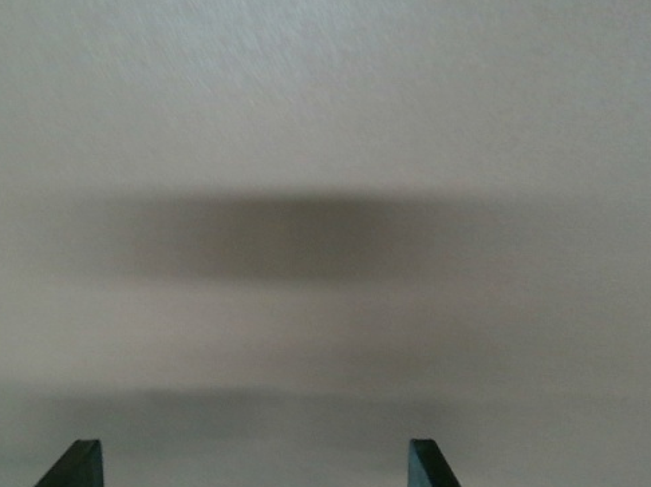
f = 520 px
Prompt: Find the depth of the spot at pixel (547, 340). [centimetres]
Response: 19.5 cm

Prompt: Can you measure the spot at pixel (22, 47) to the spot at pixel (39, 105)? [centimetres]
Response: 1.8 cm

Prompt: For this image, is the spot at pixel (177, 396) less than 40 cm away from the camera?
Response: Yes

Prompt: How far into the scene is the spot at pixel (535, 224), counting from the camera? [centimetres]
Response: 18.4 cm

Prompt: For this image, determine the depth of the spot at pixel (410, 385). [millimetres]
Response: 195 mm

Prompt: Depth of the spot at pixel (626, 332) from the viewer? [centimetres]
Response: 19.7 cm

